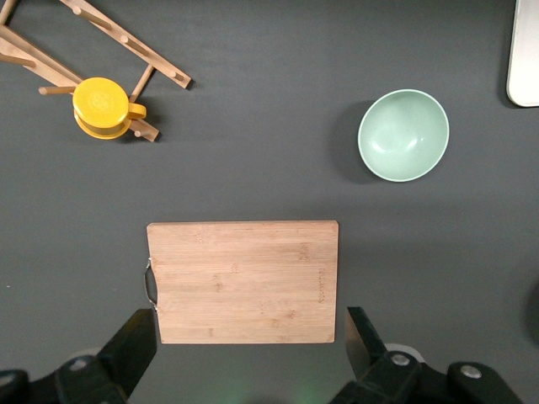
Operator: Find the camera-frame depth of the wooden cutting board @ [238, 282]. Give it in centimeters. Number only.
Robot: 58.6
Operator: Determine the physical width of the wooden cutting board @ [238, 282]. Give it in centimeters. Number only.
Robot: 32.4
